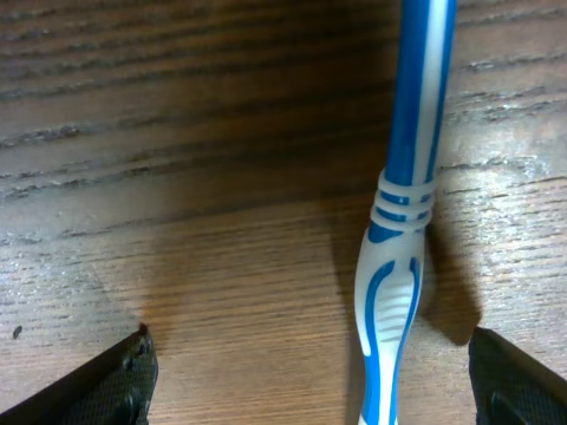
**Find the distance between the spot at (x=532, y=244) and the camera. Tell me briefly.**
Maybe 80 millimeters.

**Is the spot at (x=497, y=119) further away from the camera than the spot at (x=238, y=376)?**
nope

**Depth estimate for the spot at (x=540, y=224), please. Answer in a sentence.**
It's roughly 77 millimeters from the lens.

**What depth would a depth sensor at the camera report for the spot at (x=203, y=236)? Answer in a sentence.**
It's 80 millimeters away.

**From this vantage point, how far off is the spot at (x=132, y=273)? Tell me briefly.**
86 millimeters.

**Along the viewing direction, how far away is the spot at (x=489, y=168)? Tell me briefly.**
Maybe 70 millimeters.

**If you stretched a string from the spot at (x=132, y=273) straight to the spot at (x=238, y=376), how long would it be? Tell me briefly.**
Around 43 millimeters.

